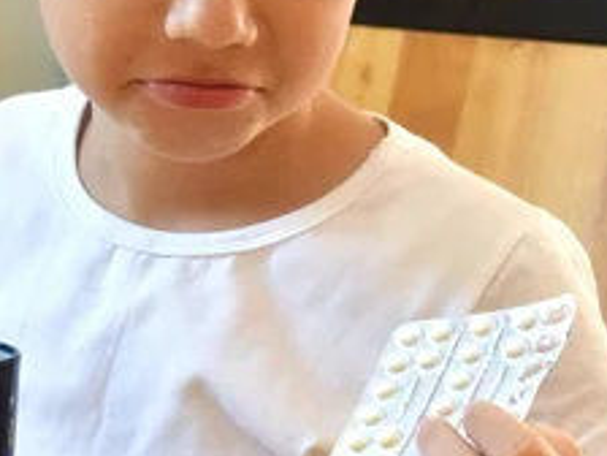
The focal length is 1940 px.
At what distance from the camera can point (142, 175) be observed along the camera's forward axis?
113 cm

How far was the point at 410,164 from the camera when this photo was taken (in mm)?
1096

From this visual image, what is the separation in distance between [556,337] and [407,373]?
0.27 feet

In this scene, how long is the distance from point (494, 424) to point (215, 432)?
0.97 ft

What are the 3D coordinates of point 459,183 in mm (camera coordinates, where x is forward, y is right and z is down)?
(1085, 86, -25)

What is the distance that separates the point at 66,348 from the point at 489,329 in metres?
0.36

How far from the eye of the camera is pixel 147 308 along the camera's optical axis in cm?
108

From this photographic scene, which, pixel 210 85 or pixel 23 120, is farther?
pixel 23 120

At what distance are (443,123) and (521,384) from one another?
2.47ft

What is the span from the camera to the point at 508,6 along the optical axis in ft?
4.89

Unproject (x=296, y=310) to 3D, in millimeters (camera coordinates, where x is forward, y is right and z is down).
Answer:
(1056, -4, 45)

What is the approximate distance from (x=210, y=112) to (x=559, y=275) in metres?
0.22

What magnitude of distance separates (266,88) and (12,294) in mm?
259

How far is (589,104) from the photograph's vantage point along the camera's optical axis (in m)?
1.43

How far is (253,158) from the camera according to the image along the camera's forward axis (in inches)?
43.8

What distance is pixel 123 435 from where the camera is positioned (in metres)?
1.06

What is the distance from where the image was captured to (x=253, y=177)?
1.11 m

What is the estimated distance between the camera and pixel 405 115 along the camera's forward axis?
1533 mm

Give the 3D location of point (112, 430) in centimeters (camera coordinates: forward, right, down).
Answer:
(106, -10, 11)
